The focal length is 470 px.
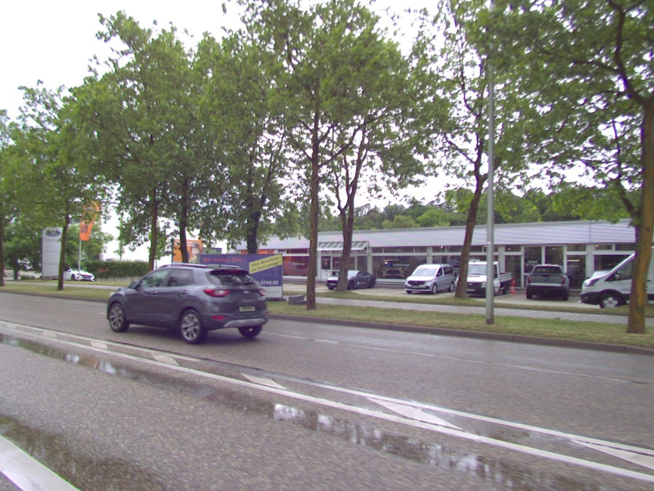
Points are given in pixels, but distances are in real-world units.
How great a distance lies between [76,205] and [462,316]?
22.4 metres

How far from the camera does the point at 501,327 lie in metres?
11.6

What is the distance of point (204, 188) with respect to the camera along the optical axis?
86.2 feet

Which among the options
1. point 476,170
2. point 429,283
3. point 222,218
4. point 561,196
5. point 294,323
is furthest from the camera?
point 222,218

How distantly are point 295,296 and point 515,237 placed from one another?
1048 inches

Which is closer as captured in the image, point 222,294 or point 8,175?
point 222,294

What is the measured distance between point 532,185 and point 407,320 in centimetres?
1097

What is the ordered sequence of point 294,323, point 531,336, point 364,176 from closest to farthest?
point 294,323, point 531,336, point 364,176

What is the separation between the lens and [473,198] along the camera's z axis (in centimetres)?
2307

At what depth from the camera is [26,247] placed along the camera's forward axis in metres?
40.5

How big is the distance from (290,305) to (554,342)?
5.91 metres

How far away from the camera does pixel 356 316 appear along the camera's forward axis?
14.4m

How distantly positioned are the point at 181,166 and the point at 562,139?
13.2m

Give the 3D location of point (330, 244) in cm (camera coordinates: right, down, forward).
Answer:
(21, -6, 3984)

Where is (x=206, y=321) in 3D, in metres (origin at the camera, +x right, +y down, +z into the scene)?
(-2.16, 1.33, 8.21)

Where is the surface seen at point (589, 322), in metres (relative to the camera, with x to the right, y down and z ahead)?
(6.81, 1.96, 12.76)

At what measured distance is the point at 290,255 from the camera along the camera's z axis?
4863 cm

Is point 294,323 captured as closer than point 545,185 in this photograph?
Yes

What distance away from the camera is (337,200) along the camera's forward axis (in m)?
22.7

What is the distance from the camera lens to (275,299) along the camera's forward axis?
8.03 meters

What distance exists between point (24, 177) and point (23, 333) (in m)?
18.8

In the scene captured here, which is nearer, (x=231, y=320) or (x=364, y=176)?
(x=231, y=320)

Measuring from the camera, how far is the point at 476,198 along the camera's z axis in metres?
23.1
